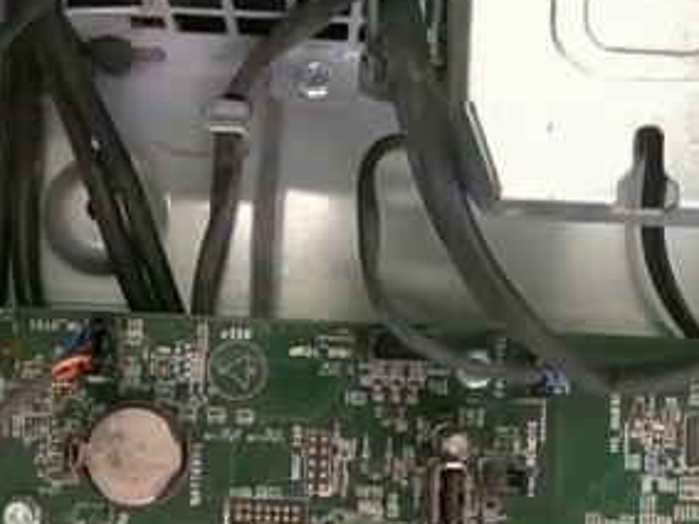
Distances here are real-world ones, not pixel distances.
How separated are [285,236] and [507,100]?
0.101m

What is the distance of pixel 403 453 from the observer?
0.206 m

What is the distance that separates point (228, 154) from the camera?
22.7 cm

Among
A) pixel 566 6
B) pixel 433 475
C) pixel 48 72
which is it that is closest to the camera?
pixel 566 6

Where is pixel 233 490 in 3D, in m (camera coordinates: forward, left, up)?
(0.203, 0.025, -0.048)

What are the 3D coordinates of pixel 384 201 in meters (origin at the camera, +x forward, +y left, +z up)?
(0.228, -0.008, 0.013)

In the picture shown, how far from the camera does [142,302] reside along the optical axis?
0.217 meters

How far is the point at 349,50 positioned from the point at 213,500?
105mm

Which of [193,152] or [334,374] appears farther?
[193,152]

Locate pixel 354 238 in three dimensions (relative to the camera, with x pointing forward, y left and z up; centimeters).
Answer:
(22.6, -0.1, 0.5)

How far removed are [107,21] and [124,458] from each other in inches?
3.70

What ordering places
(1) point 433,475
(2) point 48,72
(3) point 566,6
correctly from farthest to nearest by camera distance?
(2) point 48,72, (1) point 433,475, (3) point 566,6

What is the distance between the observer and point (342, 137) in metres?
0.230

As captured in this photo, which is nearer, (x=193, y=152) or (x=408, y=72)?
(x=408, y=72)

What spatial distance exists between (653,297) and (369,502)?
3.18 inches

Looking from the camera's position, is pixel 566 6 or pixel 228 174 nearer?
pixel 566 6

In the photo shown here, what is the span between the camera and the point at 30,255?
8.75 inches

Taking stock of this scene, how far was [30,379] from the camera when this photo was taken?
204 millimetres

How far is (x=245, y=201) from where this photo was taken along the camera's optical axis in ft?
0.747

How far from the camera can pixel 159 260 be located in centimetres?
22.0

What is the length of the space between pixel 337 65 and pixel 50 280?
0.268 ft

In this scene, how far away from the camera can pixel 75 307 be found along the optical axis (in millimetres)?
225

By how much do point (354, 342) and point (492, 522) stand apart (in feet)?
0.158
